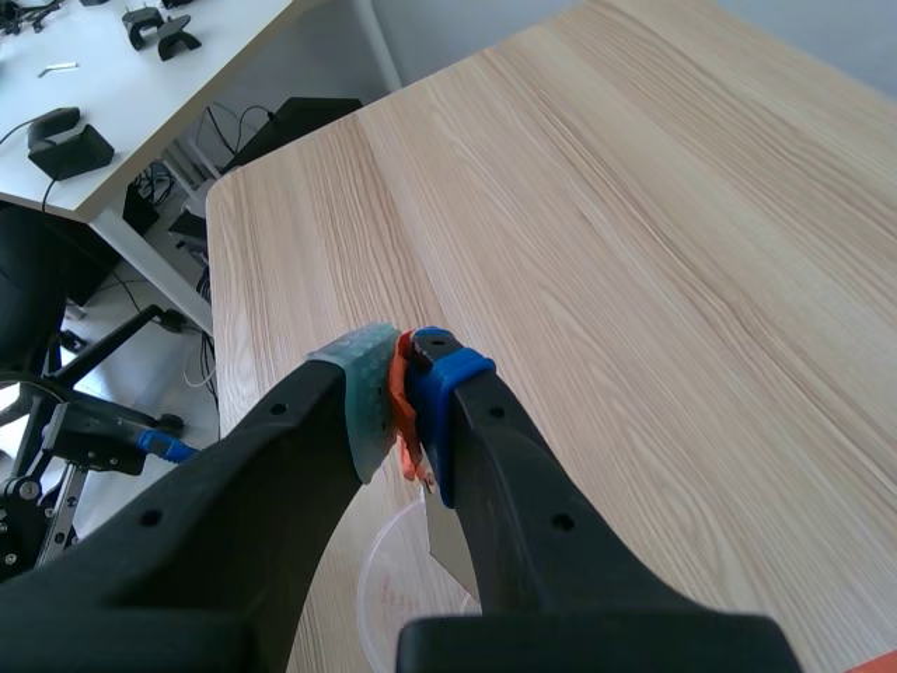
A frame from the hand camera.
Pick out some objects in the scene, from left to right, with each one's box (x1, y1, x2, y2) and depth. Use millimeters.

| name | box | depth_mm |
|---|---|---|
| white desk | [0, 0, 318, 332] | 1026 |
| black electronic device | [0, 328, 800, 673] | 66 |
| black plastic part | [0, 362, 360, 673] | 66 |
| black electronic device | [28, 107, 115, 181] | 728 |
| black plastic part | [28, 125, 115, 181] | 728 |
| black plastic part | [28, 107, 80, 151] | 832 |
| black plastic part | [49, 304, 165, 387] | 1451 |
| black plastic part | [154, 414, 185, 436] | 1383 |
| black plastic part | [157, 15, 202, 62] | 880 |
| black plastic part | [158, 310, 186, 334] | 1539 |
| clear plastic lid | [357, 501, 479, 673] | 277 |

